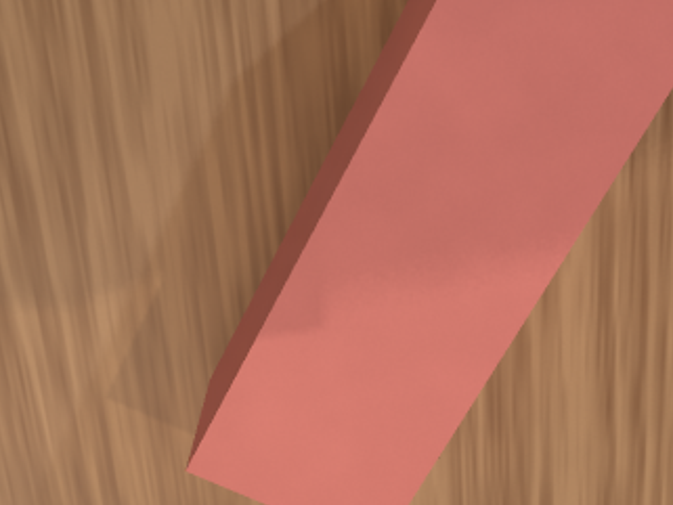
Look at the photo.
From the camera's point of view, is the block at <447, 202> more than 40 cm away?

No.

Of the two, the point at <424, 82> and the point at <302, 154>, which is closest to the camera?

Between the point at <424, 82> and the point at <302, 154>, the one more in the foreground is the point at <424, 82>.

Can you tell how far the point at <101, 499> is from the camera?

The picture puts the point at <101, 499> at a depth of 32 cm.

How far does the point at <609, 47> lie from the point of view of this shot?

The point at <609, 47> is at a depth of 22 cm.

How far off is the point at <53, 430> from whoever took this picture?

As far as I can tell, the point at <53, 430> is 31 cm from the camera.

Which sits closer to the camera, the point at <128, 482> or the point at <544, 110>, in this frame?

Of the point at <128, 482> and the point at <544, 110>, the camera is closer to the point at <544, 110>.

